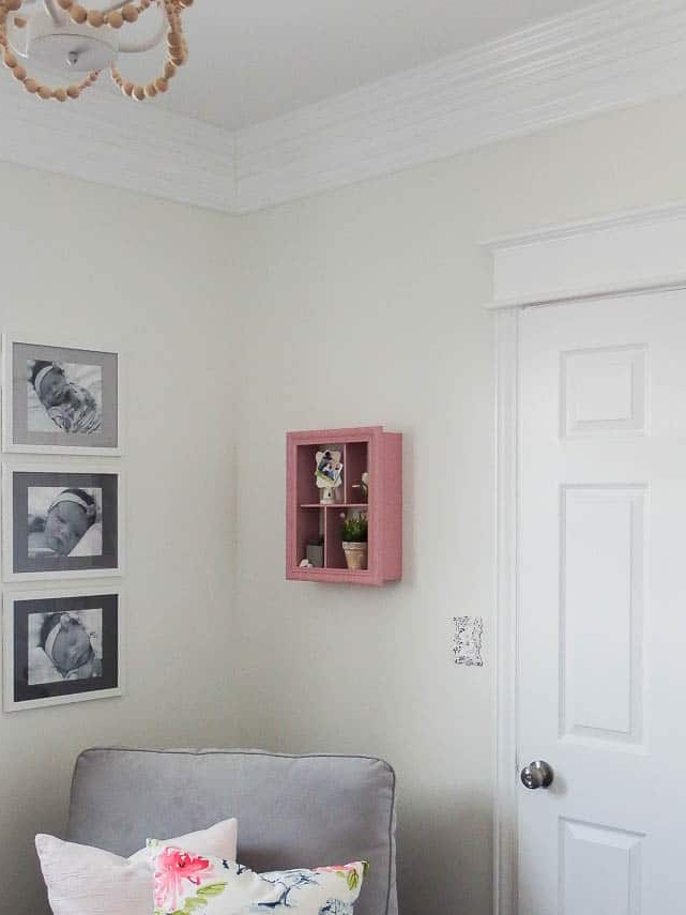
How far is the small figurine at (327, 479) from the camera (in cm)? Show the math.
Edge pixels: (330, 447), (327, 504)
Physical size ≈ 15.3 cm
Size in pixels = √((330 − 327)² + (504 − 447)²) = 57 px
Focal length ≈ 1090 px
Distance = focal length × physical size / size in pixels = 1090 × 15.3 / 57 = 292.6 cm
